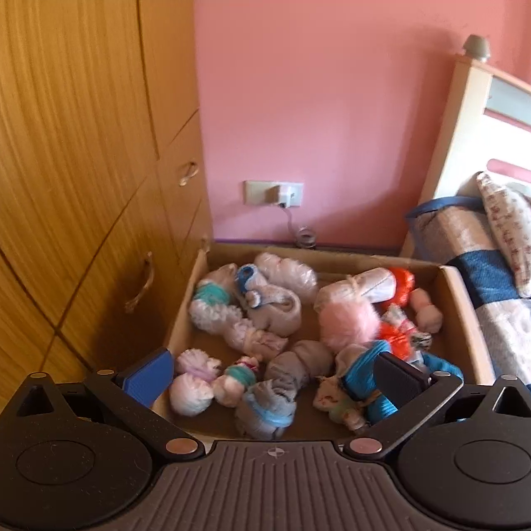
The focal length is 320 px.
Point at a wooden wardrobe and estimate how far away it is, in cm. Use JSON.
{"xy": [76, 206], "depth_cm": 27.0}
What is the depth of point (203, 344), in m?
0.328
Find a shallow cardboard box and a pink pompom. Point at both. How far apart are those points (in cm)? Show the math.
Shallow cardboard box: at (460, 343), depth ≈ 32.2 cm
Pink pompom: at (346, 322), depth ≈ 31.1 cm
Difference across the image ≈ 15.1 cm
Depth difference = 32.2 - 31.1 = 1.1 cm
Distance = sqrt(difference across the image^2 + depth difference^2) = sqrt(15.1^2 + 1.1^2) = 15.1 cm
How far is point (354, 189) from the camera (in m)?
0.867
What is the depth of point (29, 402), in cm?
6.8
